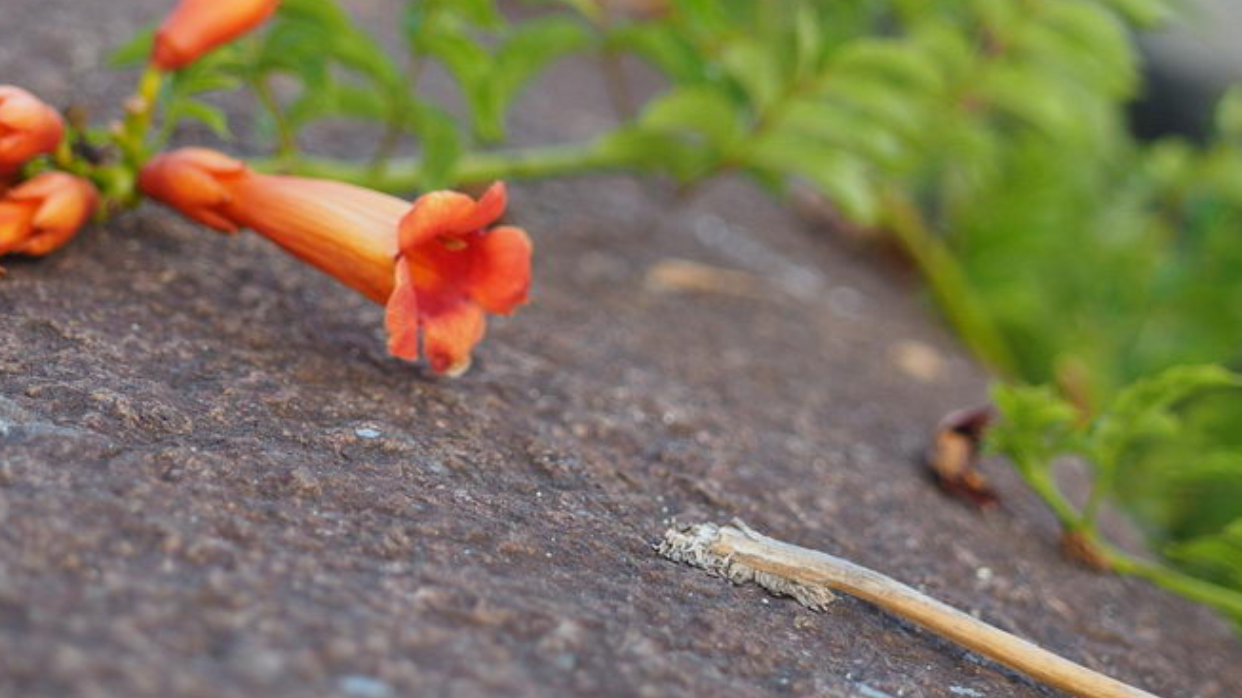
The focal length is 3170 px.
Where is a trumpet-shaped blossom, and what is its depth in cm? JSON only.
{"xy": [371, 246], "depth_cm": 56.4}
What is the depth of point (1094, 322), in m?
0.805
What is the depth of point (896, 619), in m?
0.550
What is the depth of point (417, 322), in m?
0.550
